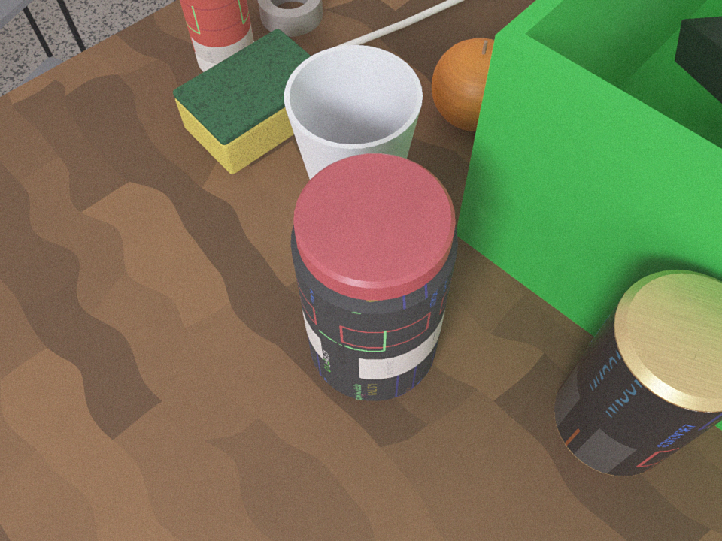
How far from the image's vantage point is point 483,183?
40.2 centimetres

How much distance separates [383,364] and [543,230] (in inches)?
4.76

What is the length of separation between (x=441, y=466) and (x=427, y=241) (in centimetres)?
15.5

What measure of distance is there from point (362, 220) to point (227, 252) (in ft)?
0.597

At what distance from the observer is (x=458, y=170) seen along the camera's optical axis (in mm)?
491

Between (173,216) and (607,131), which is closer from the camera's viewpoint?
(607,131)

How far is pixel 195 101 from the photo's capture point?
0.474m

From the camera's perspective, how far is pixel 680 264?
13.02 inches

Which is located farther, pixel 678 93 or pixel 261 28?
pixel 261 28

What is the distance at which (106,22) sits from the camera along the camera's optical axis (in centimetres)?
191.0

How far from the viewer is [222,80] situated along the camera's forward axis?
483 mm

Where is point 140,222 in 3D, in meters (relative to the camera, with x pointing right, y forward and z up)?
(-0.149, 0.472, 0.032)

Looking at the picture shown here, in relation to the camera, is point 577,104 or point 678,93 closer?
point 577,104

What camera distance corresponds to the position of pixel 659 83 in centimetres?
52.5

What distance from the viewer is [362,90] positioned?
0.442 meters

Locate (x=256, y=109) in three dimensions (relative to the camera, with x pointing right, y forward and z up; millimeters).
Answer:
(-71, 470, 109)

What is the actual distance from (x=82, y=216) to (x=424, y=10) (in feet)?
1.016
